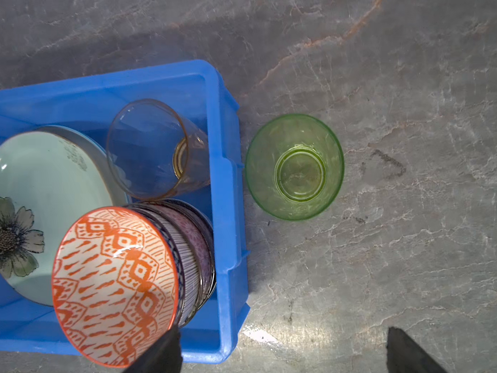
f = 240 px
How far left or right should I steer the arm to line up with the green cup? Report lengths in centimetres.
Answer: right: 1.7
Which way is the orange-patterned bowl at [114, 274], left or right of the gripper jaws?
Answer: left
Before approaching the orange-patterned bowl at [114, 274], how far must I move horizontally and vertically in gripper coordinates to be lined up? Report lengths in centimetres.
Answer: left: 16.0 and down: 7.1
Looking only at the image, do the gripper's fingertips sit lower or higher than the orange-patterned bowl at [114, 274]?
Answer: lower
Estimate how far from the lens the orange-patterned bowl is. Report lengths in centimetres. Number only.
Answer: 22.9
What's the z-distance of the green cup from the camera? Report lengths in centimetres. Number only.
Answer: 28.7
